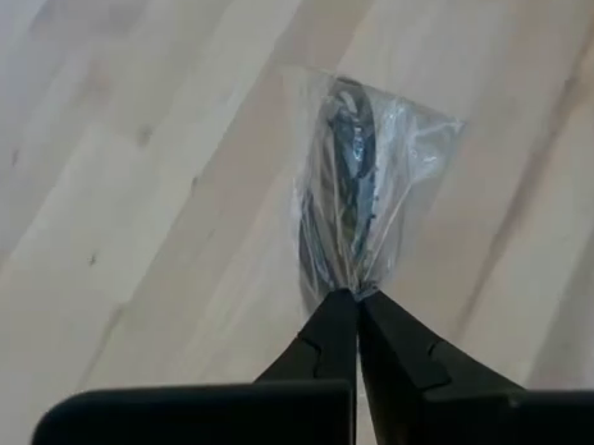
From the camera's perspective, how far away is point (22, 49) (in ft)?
1.043

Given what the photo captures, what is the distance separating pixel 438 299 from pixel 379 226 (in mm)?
149

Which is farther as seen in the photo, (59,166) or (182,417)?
(59,166)

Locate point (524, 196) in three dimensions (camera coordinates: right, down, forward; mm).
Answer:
(138, -16, 245)

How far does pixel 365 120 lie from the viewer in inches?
4.69

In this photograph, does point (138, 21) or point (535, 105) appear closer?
point (535, 105)

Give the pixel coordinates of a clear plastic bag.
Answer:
(397, 140)

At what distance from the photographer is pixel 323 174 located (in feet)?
0.390

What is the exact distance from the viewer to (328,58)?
0.282 m

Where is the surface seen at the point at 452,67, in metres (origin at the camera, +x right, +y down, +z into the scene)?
(0.103, -0.102, 0.269)

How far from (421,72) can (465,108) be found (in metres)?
0.038

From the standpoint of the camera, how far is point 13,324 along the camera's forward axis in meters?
0.273

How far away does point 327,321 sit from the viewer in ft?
0.272

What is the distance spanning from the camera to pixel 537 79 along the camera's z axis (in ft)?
0.850

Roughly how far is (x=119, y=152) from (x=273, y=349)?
0.552ft

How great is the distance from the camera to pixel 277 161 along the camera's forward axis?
27.2 centimetres

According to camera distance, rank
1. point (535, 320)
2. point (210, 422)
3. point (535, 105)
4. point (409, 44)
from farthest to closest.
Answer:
point (409, 44), point (535, 105), point (535, 320), point (210, 422)

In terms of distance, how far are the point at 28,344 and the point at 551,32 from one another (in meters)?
0.394
